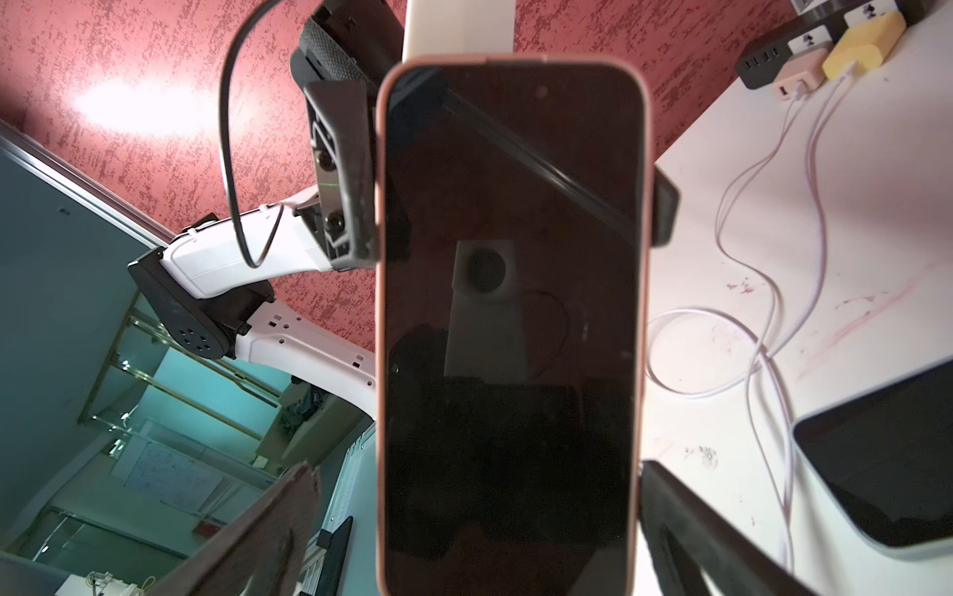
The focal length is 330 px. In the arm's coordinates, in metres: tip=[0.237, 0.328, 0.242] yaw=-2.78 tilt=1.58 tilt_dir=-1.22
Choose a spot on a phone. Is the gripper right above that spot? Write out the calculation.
Phone: pixel (557, 125)
Going straight down, the gripper lands at: (472, 482)
Offset right in the image ≈ 0.076 m
Offset up in the image ≈ 0.027 m
Image right, in the arm's axes = (cos(yaw), sin(yaw)) = (cos(-2.78), sin(-2.78)) = (-0.935, -0.354)
Image up, in the arm's axes = (-sin(yaw), cos(yaw)) = (0.354, -0.935)
Move = offset right × image right + offset up × image up = 0.076 × (-0.935, -0.354) + 0.027 × (0.354, -0.935) = (-0.062, -0.052) m
Target = tip + move = (0.237, 0.328) + (-0.062, -0.052) = (0.175, 0.276) m
Distance to move = √((-0.062)² + (-0.052)²) = 0.081 m
Lined up (within 0.02 m)? 0.081 ≥ 0.02, so no
